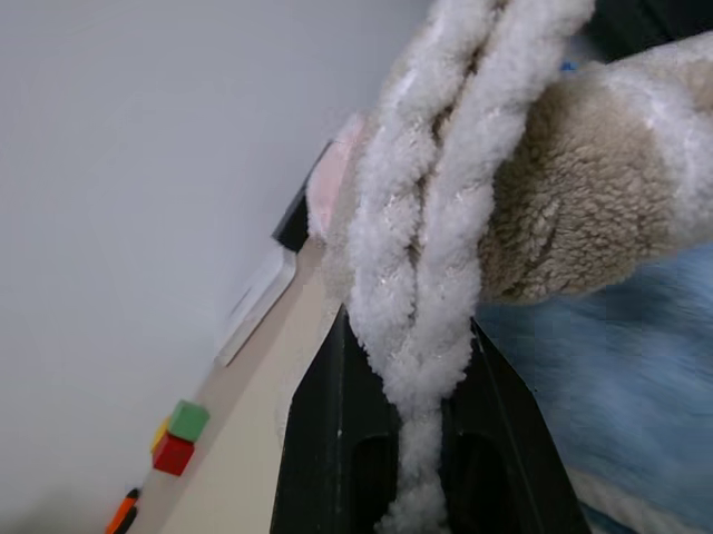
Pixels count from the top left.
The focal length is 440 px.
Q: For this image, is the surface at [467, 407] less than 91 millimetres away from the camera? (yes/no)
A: yes
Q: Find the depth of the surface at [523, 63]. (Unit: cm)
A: Somewhere near 5.8 centimetres.
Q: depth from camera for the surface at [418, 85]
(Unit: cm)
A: It's about 6.2 centimetres away.
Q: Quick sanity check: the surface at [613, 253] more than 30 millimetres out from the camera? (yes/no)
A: yes
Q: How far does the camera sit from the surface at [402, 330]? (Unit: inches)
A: 2.5 inches.
